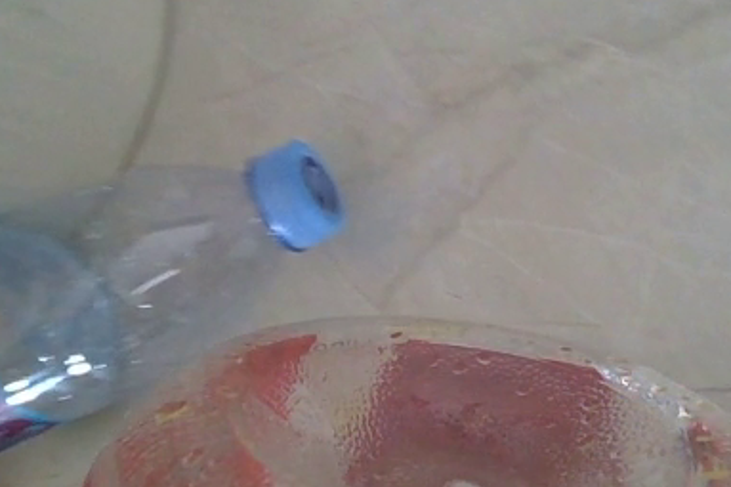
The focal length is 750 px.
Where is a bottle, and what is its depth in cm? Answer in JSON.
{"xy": [56, 316], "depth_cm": 23.7}
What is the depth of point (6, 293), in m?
0.235
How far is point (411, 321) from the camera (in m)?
0.238
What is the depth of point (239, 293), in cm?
27.4
